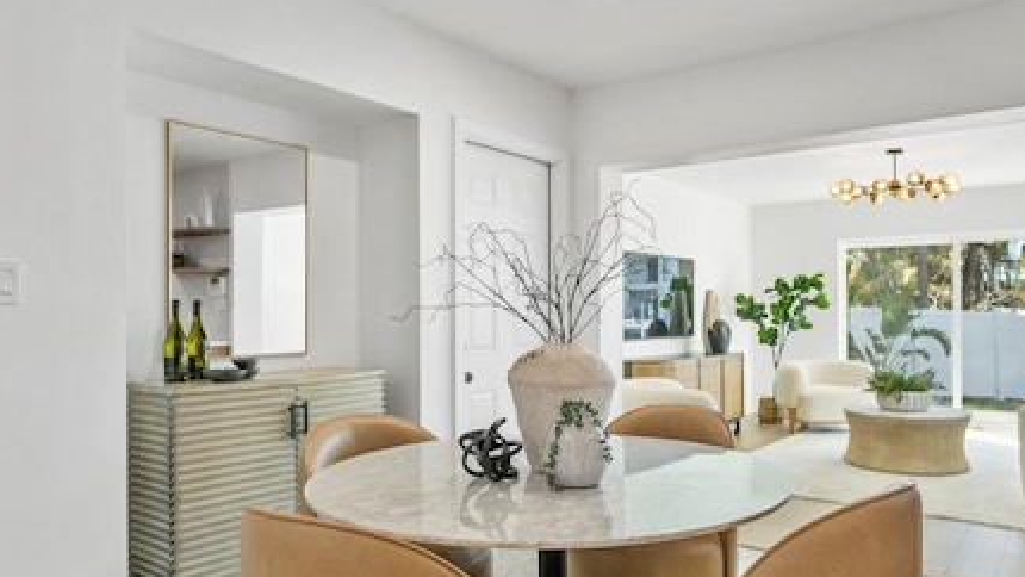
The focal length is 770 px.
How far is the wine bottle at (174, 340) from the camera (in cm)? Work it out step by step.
Endpoints: (175, 298), (173, 381)
Physical size ≈ 30.6 cm
Size in pixels = √((175 − 173)² + (381 − 298)²) = 83 px
Distance = focal length × physical size / size in pixels = 770 × 30.6 / 83 = 283.9 cm
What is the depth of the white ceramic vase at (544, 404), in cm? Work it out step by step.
Endpoints: (544, 344), (544, 471)
Physical size ≈ 30.6 cm
Size in pixels = 471 − 344 = 127 px
Distance = focal length × physical size / size in pixels = 770 × 30.6 / 127 = 185.5 cm
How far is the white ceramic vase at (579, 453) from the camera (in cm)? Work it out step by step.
Endpoints: (577, 426), (577, 489)
Physical size ≈ 14.1 cm
Size in pixels = 489 − 426 = 63 px
Distance = focal length × physical size / size in pixels = 770 × 14.1 / 63 = 172.3 cm
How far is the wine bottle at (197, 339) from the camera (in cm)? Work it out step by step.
Endpoints: (196, 299), (196, 379)
Physical size ≈ 30.1 cm
Size in pixels = 379 − 299 = 80 px
Distance = focal length × physical size / size in pixels = 770 × 30.1 / 80 = 289.7 cm
